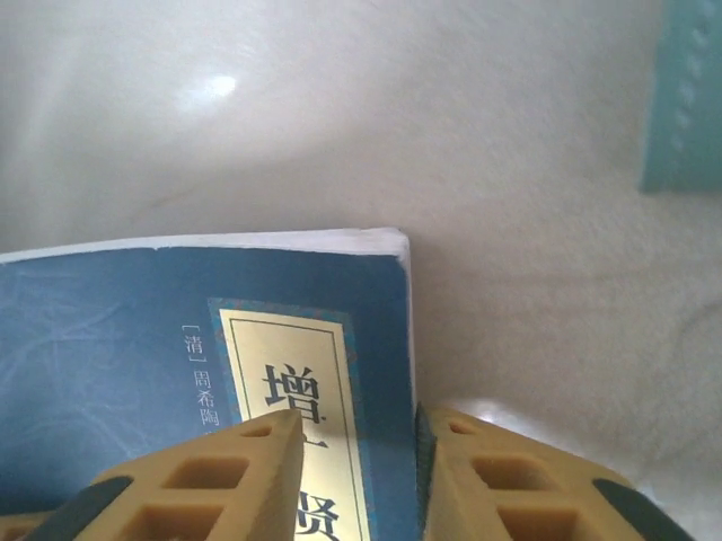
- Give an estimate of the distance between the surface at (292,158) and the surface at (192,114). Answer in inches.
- Just about 1.4 inches.
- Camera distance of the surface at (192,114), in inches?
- Around 4.7 inches.
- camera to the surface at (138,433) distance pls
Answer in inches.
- The depth is 4.7 inches.
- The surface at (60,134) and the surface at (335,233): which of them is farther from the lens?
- the surface at (60,134)
